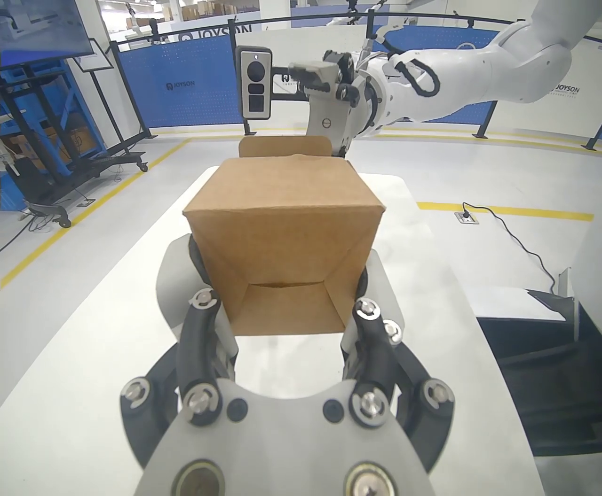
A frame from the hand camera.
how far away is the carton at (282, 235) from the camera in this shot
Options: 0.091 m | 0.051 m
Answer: 0.091 m
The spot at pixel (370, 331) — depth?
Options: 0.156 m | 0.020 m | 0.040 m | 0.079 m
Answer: 0.079 m
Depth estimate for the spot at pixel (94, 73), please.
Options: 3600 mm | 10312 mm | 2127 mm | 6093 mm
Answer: 2127 mm
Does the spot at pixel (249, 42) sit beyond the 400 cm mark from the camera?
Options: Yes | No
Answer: No
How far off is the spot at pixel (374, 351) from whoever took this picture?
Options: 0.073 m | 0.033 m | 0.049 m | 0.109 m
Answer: 0.073 m
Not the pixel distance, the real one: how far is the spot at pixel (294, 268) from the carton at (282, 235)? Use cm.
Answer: 1.9 cm
